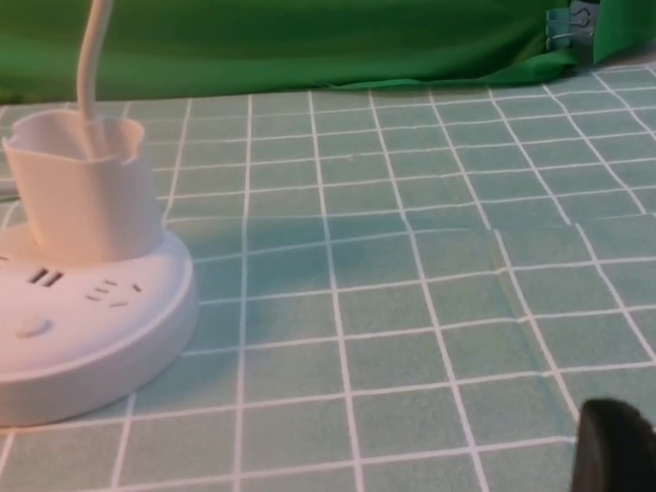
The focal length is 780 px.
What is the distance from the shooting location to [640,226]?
44.9 centimetres

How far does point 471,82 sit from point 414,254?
0.826ft

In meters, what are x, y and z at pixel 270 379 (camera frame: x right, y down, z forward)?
(-0.026, 0.061, 0.357)

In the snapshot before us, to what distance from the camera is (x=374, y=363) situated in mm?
362

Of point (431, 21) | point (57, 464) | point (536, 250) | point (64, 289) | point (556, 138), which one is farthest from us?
point (431, 21)

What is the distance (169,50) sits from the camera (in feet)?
2.039

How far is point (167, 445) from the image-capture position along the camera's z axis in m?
0.328

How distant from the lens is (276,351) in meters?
0.374

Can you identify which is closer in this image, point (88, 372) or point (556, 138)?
point (88, 372)

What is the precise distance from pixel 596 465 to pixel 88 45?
31.0cm

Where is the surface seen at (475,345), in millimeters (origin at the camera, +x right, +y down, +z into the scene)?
(71, 48, 370)

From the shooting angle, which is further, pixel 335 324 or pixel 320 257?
pixel 320 257

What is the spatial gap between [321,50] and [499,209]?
0.235m

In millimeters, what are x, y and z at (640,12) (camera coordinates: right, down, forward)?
(261, -195, 638)

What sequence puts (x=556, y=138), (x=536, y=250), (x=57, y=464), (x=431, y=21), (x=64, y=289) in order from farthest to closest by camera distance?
(x=431, y=21)
(x=556, y=138)
(x=536, y=250)
(x=64, y=289)
(x=57, y=464)

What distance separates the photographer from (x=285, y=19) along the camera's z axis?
61.5 centimetres

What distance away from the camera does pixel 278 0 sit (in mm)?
607

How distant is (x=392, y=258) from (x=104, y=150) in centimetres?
16.1

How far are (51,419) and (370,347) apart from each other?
0.143 metres

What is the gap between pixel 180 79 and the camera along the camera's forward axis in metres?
0.629

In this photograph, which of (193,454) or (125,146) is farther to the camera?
(125,146)

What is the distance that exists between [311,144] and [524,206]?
16.4 cm

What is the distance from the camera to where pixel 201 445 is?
327 millimetres
